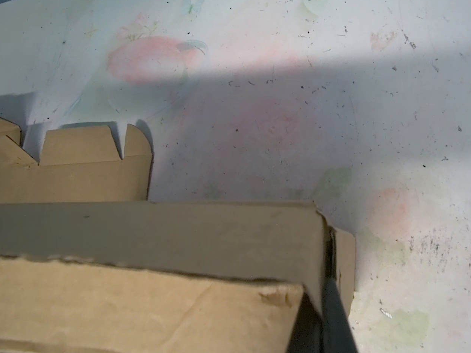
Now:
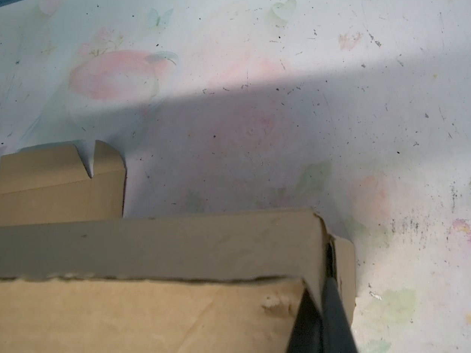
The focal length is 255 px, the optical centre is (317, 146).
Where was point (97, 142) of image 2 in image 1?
[129, 125]
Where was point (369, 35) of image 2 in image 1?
[404, 35]
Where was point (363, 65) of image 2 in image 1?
[394, 68]
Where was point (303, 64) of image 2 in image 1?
[330, 62]
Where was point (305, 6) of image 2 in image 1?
[337, 0]
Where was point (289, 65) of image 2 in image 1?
[316, 63]
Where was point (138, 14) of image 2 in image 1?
[172, 1]
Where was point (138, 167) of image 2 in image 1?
[164, 153]
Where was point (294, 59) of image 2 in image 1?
[322, 56]
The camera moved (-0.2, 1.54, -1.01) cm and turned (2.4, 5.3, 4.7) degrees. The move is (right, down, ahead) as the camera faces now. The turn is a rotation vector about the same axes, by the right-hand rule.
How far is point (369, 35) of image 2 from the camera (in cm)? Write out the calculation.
Same point in image 1: (404, 35)
Lens distortion: small, but non-square pixels can throw off triangulation
Depth by eye ≈ 31.5 cm
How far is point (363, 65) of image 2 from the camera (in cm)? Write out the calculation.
Same point in image 1: (394, 68)
Lens distortion: small, but non-square pixels can throw off triangulation
Depth by eye ≈ 30.6 cm
